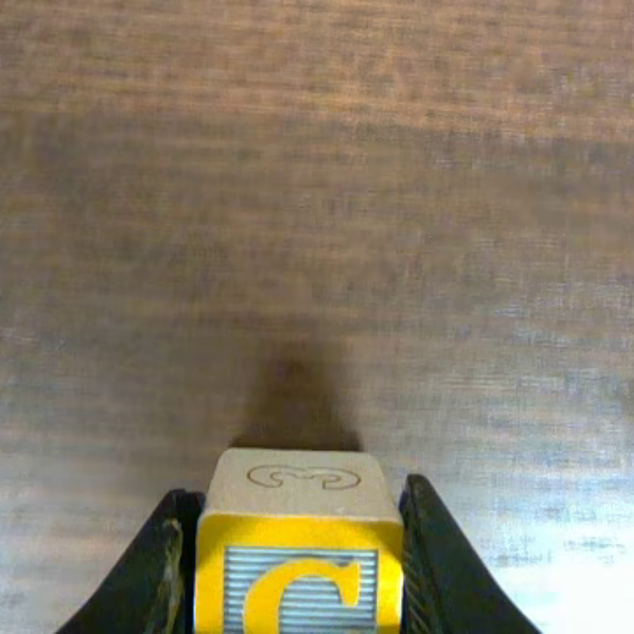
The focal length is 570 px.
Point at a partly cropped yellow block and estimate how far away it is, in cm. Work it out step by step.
Position in the image: (302, 530)
Endpoints: (198, 541), (402, 541)
Size in pixels = 402 - 198 = 204 px
Physical size ~ 3.0 cm
Distance from the camera = focal length * physical size / size in pixels = 570 * 3.0 / 204 = 8.4 cm
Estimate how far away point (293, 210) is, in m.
0.111
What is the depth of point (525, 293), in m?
0.113
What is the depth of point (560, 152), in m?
0.110
